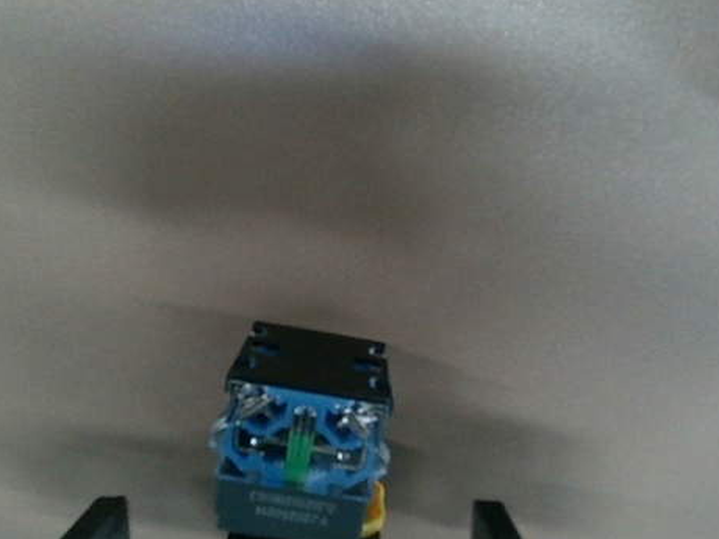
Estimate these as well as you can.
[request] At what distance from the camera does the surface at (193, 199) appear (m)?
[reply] around 0.134 metres
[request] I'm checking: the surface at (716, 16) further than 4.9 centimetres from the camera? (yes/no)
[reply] yes
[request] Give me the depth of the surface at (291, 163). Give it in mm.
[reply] around 131 millimetres
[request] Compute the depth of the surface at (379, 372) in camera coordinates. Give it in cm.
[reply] around 13.2 centimetres
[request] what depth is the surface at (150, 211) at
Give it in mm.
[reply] around 135 millimetres
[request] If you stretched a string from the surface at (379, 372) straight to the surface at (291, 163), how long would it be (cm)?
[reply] around 4.9 centimetres
